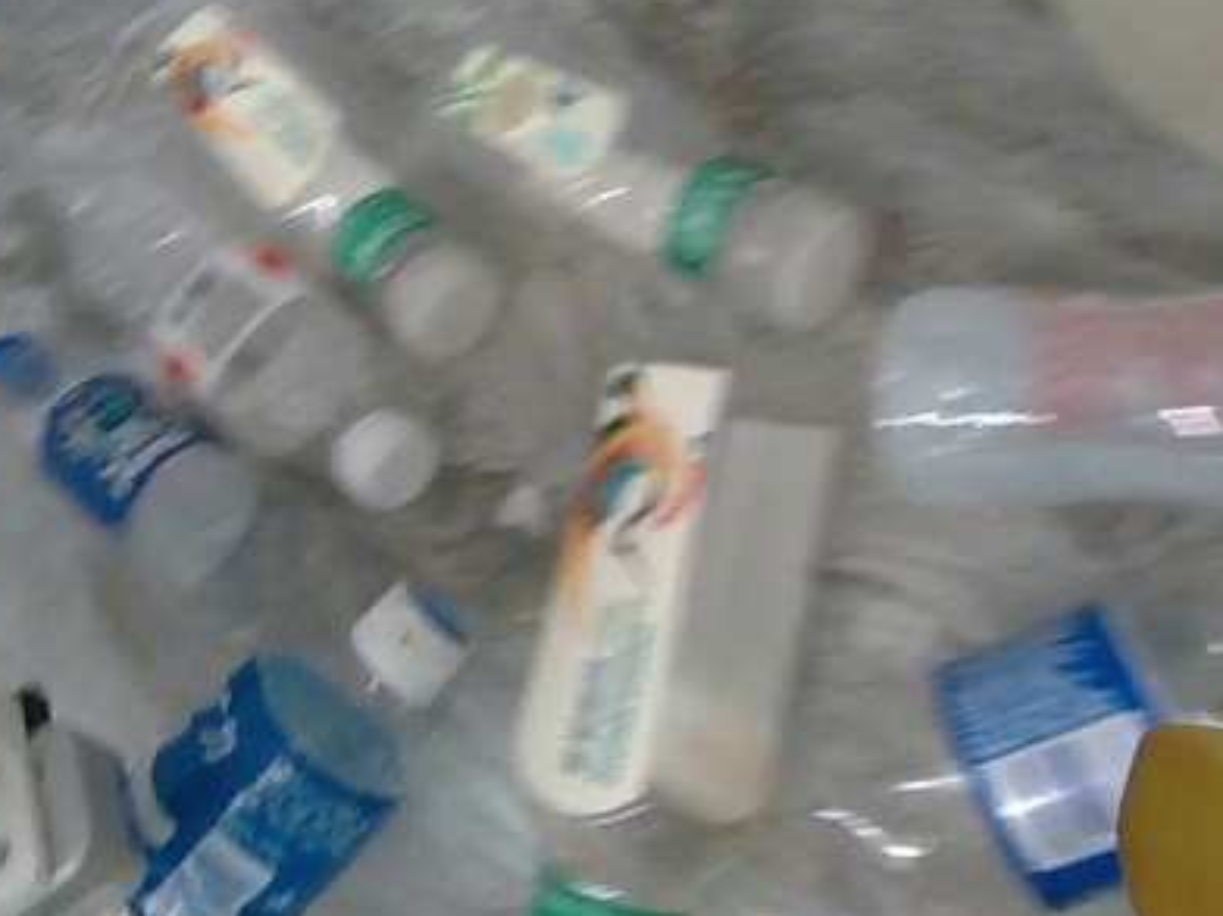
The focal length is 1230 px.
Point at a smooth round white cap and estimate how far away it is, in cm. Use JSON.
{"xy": [386, 458], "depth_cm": 41.0}
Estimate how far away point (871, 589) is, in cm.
34.6
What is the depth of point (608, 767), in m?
0.303
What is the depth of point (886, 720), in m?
0.331
